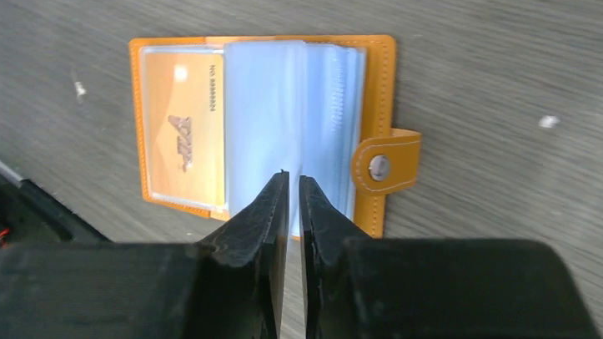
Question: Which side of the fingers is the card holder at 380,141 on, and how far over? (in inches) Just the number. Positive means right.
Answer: 1.4

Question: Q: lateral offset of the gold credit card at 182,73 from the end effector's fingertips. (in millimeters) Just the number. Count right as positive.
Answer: -62

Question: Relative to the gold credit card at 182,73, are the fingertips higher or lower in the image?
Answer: lower

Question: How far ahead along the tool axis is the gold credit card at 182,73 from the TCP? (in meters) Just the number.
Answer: 0.075

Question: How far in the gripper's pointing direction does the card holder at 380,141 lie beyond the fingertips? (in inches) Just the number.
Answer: 0.4

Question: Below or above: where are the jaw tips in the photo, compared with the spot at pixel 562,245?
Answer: above

